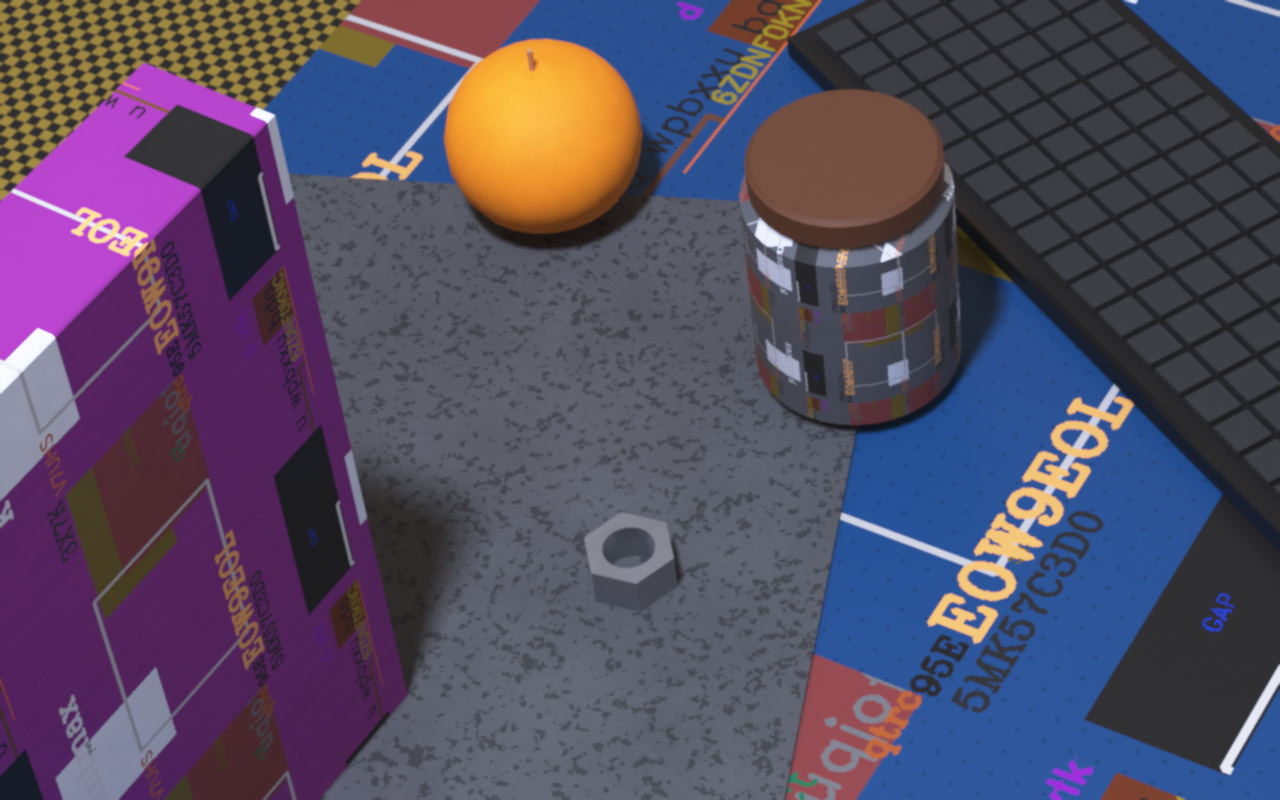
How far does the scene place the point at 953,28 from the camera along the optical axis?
1603 millimetres

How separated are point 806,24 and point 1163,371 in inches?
10.80

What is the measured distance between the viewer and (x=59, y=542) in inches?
45.81

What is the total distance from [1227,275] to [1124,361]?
0.061 meters

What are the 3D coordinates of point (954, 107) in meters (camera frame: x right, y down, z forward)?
(0.134, -0.124, 1.573)

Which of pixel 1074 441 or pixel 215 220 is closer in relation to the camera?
pixel 215 220

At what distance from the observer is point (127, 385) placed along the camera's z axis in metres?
1.165

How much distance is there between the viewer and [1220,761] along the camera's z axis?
134.6 cm

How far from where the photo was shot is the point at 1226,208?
1513mm

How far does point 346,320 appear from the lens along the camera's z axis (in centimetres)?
153.8

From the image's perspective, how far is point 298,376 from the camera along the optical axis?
1.250 metres

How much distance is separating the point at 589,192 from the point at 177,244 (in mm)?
384

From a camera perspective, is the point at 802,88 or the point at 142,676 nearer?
the point at 142,676

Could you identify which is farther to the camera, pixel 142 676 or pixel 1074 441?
pixel 1074 441

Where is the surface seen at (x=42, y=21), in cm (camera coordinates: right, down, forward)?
(-45.9, -29.1, 284.6)

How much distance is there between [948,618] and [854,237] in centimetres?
14.9

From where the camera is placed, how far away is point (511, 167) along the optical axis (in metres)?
1.511

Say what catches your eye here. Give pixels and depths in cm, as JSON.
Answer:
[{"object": "nut", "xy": [628, 543], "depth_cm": 143.1}]
